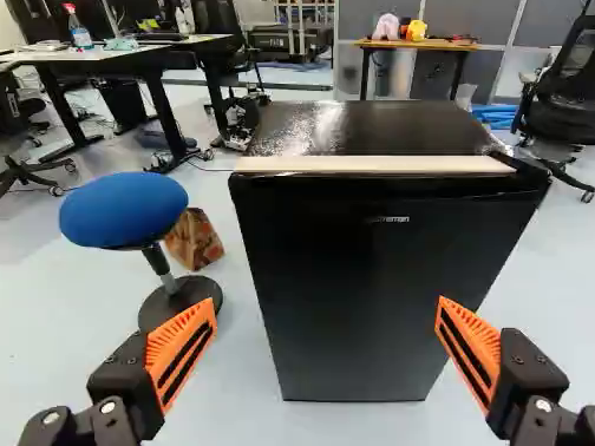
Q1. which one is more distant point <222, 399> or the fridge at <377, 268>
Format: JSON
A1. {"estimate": "point <222, 399>"}

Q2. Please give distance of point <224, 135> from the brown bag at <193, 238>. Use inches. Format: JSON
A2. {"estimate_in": 59.2}

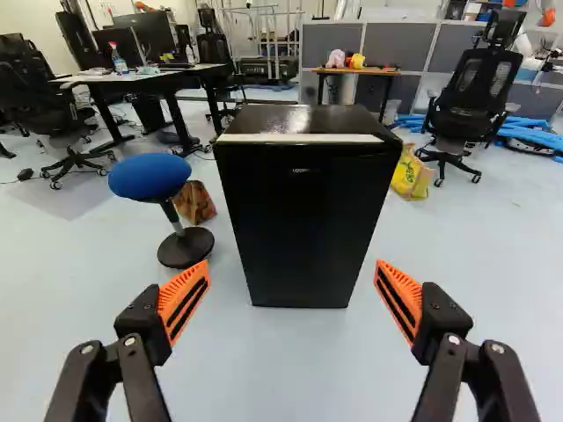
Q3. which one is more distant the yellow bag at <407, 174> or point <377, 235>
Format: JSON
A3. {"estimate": "yellow bag at <407, 174>"}

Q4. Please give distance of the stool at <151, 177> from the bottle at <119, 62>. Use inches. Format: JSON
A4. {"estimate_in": 65.5}

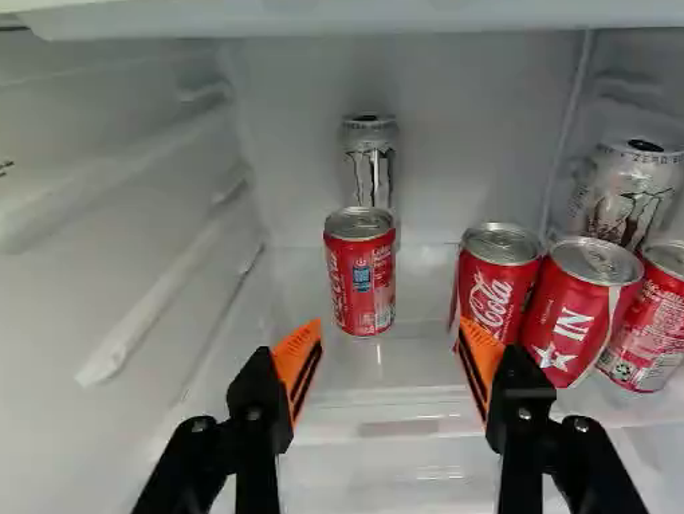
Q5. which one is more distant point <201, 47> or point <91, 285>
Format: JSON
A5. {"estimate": "point <201, 47>"}

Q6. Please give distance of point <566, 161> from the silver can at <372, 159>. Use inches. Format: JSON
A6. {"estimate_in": 9.2}

